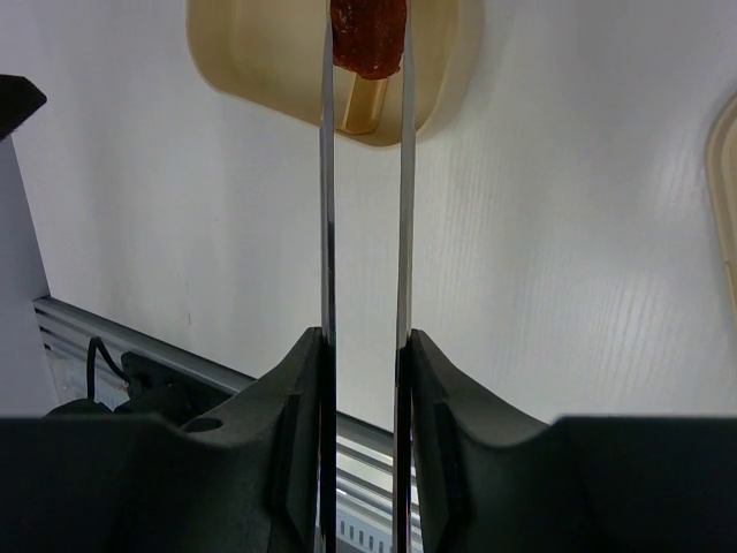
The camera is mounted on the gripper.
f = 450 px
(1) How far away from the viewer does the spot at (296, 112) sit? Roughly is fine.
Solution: 30 centimeters.
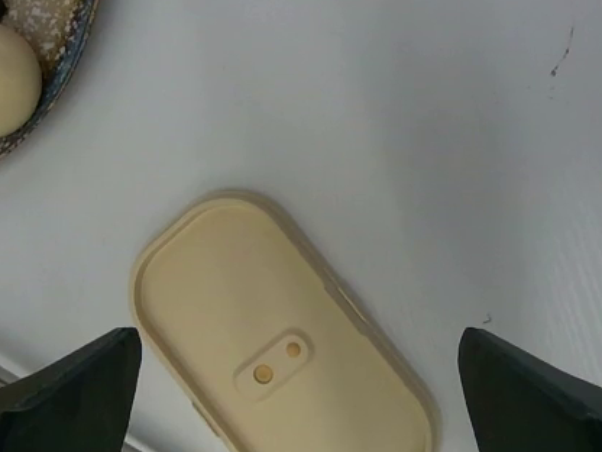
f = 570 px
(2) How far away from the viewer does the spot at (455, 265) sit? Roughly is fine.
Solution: 28 centimeters.
